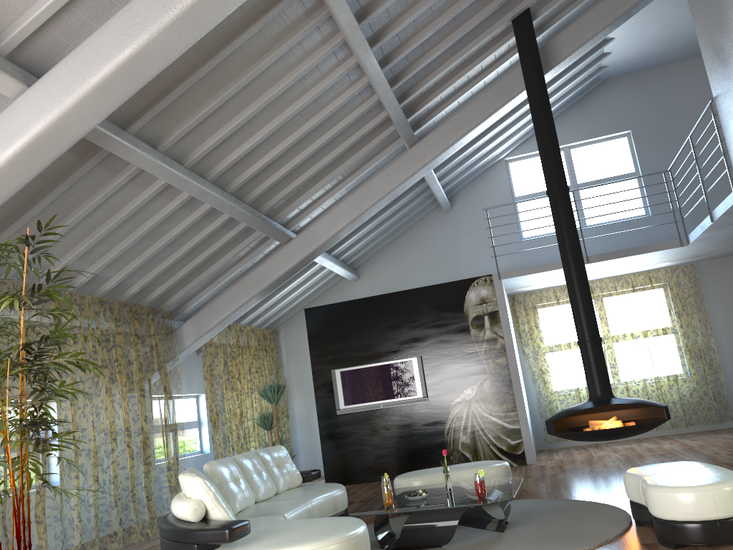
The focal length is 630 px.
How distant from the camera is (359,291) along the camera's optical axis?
11152 mm

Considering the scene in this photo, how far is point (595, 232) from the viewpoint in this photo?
1027cm

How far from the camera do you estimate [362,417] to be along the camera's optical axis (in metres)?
9.08

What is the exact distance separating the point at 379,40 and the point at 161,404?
798 cm

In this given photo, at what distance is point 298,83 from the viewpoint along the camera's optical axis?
5.93 meters

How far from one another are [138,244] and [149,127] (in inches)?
68.7

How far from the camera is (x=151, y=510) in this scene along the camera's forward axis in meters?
13.1

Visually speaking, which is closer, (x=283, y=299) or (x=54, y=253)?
(x=54, y=253)

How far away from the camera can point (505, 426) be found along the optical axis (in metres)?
8.55

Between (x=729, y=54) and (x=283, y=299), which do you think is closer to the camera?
(x=729, y=54)

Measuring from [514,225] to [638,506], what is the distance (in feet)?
22.5

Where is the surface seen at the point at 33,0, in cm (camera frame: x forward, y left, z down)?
(377, 198, -163)

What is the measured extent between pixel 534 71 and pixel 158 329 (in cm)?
836

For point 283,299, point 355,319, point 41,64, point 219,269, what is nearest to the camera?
point 41,64

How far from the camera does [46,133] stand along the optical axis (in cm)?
389

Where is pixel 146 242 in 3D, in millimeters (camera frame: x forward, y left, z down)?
(6687, 2319, -343)

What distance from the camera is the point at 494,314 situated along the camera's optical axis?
8.83 m

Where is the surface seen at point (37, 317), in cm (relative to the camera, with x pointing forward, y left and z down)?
(949, 492, 64)

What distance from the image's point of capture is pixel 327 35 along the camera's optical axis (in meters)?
5.59

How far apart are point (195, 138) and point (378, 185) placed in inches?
108

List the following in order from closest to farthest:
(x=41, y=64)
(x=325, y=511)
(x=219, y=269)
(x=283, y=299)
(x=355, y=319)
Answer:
(x=41, y=64) < (x=325, y=511) < (x=219, y=269) < (x=355, y=319) < (x=283, y=299)

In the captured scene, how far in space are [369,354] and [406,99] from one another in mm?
3726

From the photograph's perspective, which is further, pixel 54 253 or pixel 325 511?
pixel 54 253
